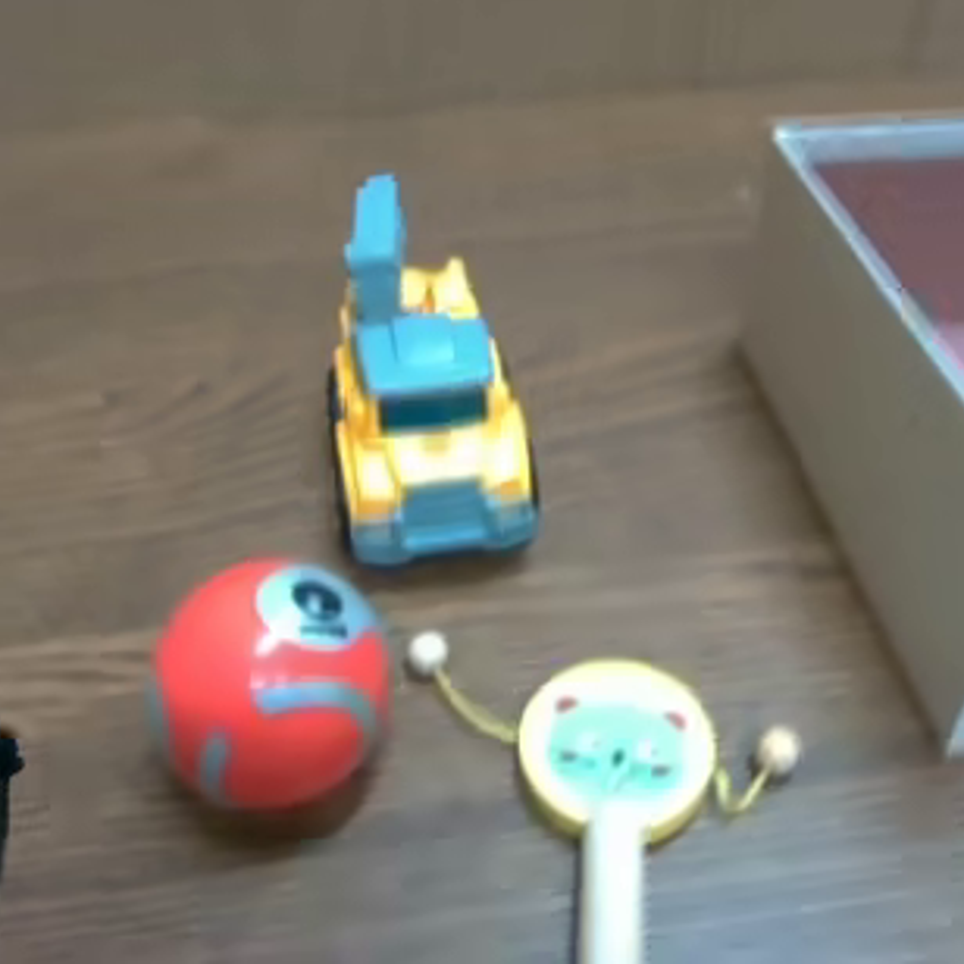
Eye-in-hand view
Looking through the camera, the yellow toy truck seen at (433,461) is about 0.298 m away.
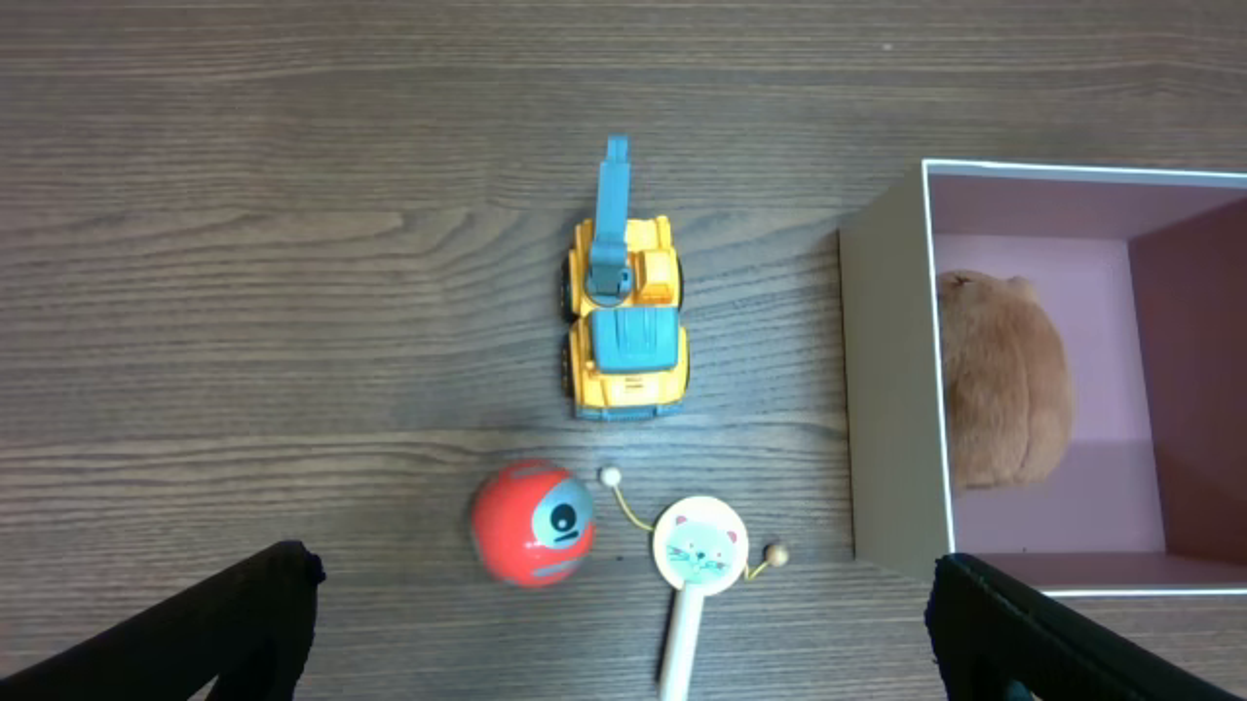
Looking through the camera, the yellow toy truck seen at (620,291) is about 0.287 m away.
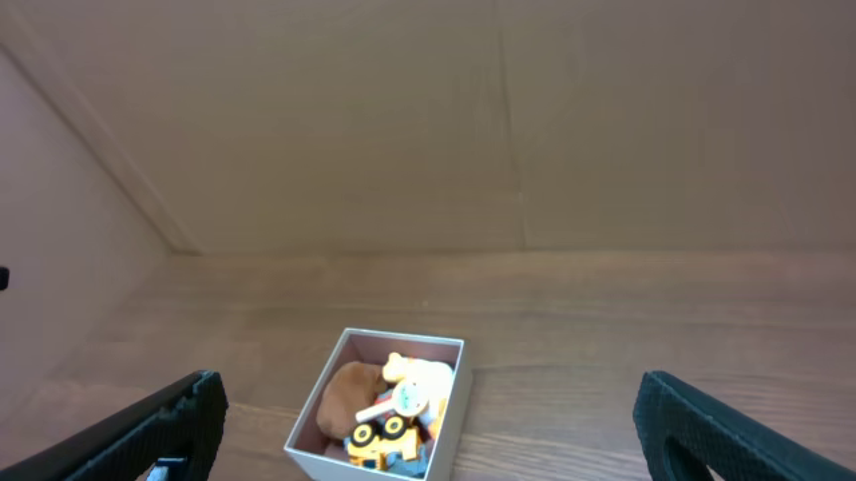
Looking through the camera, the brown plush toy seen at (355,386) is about 0.602 m away.
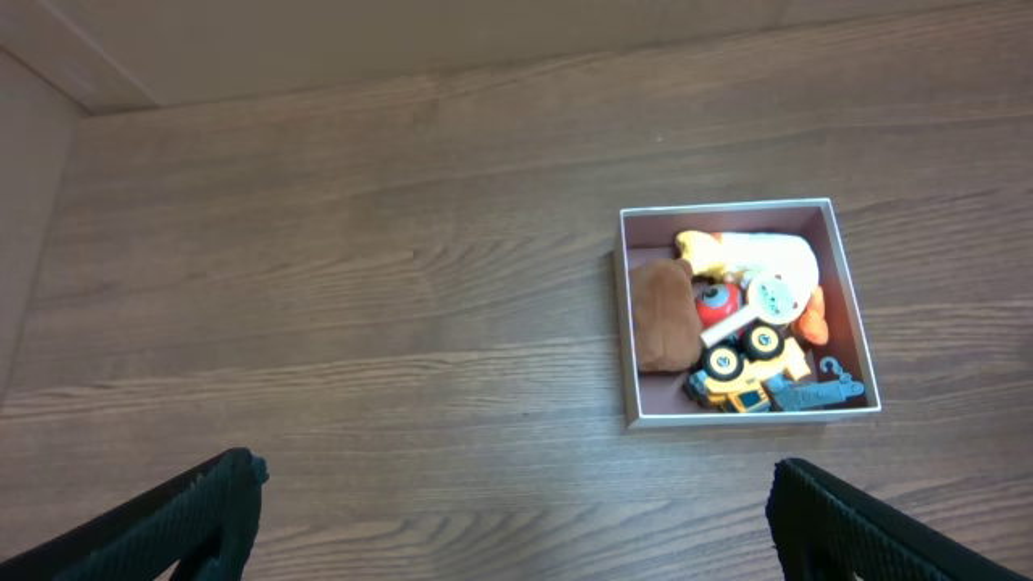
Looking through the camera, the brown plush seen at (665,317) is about 0.460 m away.
